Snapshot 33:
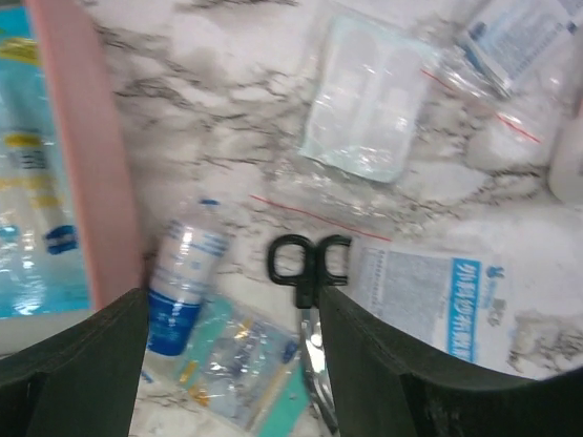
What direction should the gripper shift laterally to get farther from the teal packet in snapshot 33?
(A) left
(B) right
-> B
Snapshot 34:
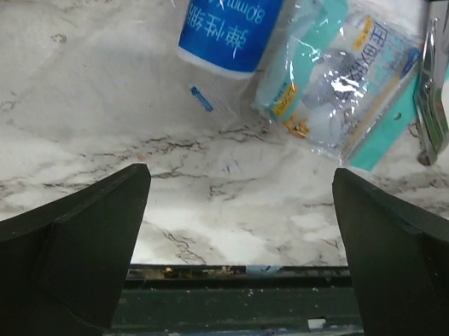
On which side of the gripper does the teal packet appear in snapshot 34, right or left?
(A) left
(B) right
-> B
